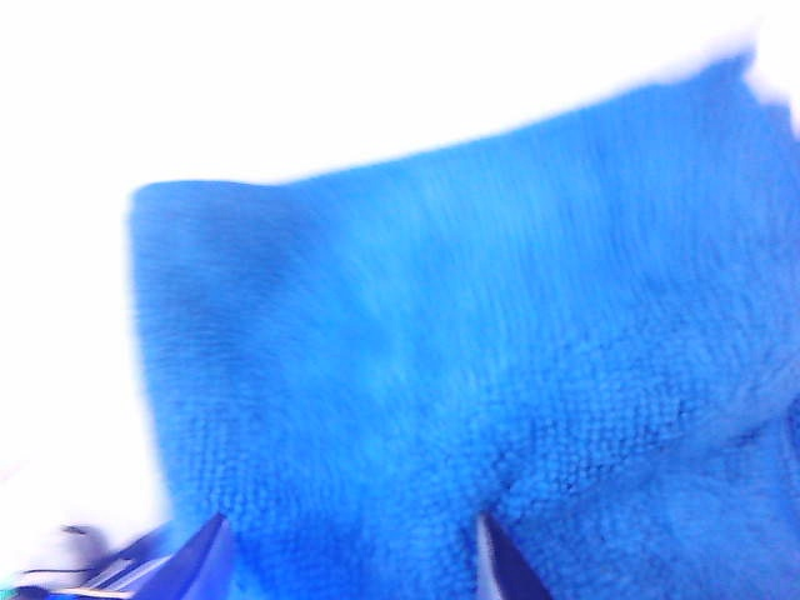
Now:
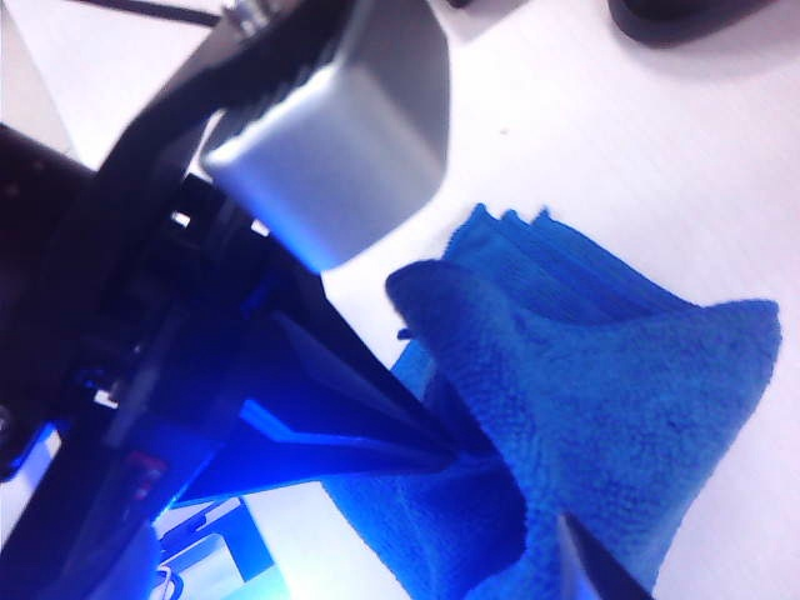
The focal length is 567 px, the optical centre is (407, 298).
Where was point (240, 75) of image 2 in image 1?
moved
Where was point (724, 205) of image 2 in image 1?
out of view
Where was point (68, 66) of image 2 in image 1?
out of view
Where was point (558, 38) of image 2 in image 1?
out of view
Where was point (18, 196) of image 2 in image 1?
out of view
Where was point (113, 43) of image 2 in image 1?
out of view
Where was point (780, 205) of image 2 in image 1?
out of view
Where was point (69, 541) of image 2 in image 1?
moved
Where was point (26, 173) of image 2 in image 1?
out of view
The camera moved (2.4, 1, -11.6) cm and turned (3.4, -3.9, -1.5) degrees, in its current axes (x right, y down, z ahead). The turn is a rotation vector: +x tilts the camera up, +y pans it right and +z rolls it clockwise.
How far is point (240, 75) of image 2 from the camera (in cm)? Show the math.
Match in image 1: it moved, so can't triangulate
Estimated depth ~ 6.5 cm
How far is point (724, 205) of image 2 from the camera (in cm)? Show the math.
Match in image 1: out of view, so can't triangulate
Estimated depth ~ 22.5 cm
